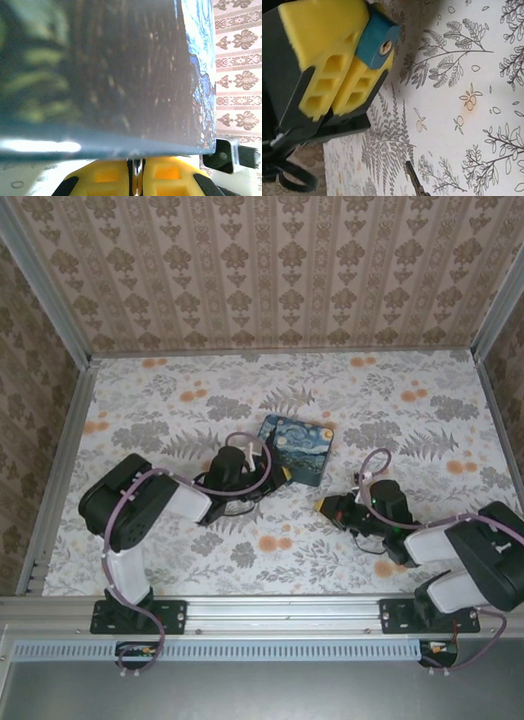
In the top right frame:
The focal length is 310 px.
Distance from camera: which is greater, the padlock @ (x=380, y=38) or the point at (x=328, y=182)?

The point at (x=328, y=182)

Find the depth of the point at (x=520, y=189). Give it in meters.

Approximately 0.119 m

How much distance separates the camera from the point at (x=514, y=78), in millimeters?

Approximately 118 mm

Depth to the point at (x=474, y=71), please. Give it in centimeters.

Approximately 14.4 cm

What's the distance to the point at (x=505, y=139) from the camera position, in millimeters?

Approximately 126 mm

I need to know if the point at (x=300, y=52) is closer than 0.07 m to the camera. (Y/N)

N

